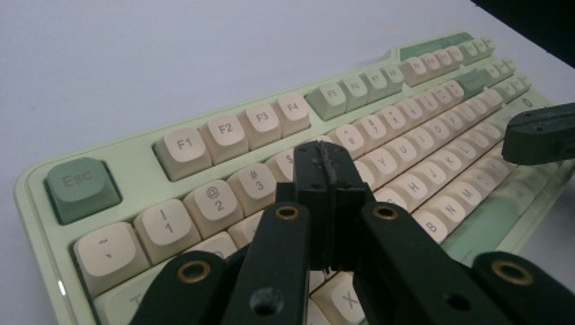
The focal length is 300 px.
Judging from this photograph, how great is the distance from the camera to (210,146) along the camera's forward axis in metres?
0.12

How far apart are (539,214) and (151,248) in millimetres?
210

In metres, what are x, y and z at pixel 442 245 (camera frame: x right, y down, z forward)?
(0.072, 0.039, 0.137)

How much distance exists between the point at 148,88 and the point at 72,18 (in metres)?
0.08

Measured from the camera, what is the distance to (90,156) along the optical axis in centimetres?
11.2

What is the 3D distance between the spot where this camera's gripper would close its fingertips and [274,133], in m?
0.04

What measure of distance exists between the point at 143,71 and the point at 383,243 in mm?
187

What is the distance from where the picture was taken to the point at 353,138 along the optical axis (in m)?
0.15

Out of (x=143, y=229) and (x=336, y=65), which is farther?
(x=336, y=65)

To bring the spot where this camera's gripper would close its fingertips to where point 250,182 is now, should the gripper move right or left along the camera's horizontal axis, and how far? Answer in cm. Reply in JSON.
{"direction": "left", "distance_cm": 2.5}

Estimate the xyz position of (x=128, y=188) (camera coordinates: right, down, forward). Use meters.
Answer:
(-0.060, 0.010, 0.110)

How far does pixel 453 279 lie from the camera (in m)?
0.05

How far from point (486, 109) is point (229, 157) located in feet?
0.62

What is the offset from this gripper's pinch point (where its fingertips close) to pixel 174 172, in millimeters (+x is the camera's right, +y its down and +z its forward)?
(-55, 2, 5)

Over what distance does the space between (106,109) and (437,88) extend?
209 mm

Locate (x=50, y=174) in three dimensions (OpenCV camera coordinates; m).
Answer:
(-0.077, 0.004, 0.095)

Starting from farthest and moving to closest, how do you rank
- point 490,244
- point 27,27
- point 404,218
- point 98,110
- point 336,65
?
point 336,65 → point 27,27 → point 98,110 → point 490,244 → point 404,218

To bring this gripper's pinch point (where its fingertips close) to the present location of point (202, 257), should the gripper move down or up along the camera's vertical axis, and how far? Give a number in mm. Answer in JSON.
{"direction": "down", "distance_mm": 18}

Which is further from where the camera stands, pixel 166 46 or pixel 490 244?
pixel 166 46

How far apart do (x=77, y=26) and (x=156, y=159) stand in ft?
0.48

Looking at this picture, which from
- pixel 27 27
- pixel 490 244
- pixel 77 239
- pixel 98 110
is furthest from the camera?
pixel 27 27

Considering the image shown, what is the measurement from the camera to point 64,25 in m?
0.19

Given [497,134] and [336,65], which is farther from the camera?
[336,65]

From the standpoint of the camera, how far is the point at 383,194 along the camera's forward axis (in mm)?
140

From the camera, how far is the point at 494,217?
0.15 meters

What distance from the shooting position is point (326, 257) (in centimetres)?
7.9

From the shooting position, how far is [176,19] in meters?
0.23
